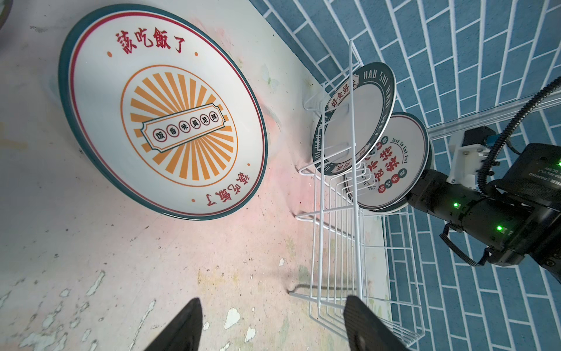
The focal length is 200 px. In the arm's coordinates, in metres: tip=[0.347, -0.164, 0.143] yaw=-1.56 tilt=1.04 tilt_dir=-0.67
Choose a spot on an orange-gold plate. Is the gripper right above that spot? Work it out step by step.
Orange-gold plate: at (163, 112)
Where the gripper would land: (162, 280)
Gap right in the picture ~ -0.020 m
Gap up in the picture ~ 0.156 m
Picture right, in the arm's axes = (cos(yaw), sin(yaw)) = (cos(-1.56), sin(-1.56)) = (0.011, -1.000)
Picture up, in the arm's axes = (-sin(yaw), cos(yaw)) = (1.000, 0.011)
Move = gap right * picture right + gap up * picture up = -0.020 * (0.011, -1.000) + 0.156 * (1.000, 0.011) = (0.156, 0.022) m
New position = tip + move = (0.347, -0.164) + (0.156, 0.022) = (0.503, -0.142) m
Length of the move = sqrt(0.156**2 + 0.022**2) = 0.158 m
Lined up (within 0.02 m)? 0.158 >= 0.02, so no
